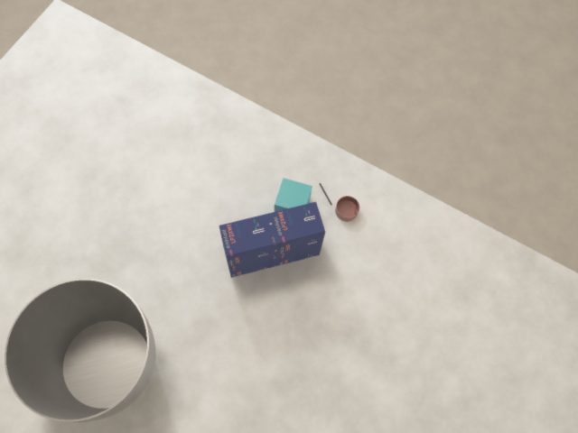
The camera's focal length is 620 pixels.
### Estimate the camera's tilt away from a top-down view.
approximately 21 degrees

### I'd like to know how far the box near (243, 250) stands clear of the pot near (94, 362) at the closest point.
approximately 5.3 inches

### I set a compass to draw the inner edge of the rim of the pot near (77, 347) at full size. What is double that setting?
approximately 6.7 inches

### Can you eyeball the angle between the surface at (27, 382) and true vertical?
approximately 5 degrees

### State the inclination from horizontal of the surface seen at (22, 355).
approximately 86 degrees

